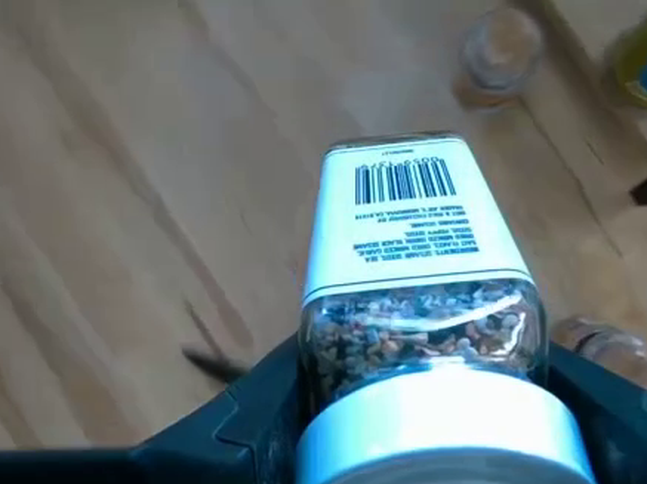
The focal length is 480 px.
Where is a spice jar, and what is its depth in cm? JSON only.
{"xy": [441, 446], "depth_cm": 5.8}
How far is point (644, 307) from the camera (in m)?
0.30
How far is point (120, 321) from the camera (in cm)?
30.9
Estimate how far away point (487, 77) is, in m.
0.24
